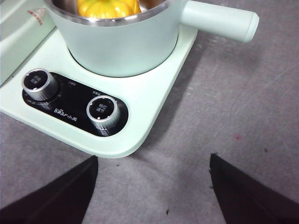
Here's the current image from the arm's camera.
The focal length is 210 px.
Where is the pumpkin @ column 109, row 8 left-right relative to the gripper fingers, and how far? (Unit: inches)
left 2.1 in

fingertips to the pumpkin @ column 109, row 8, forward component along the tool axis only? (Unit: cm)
17.4 cm

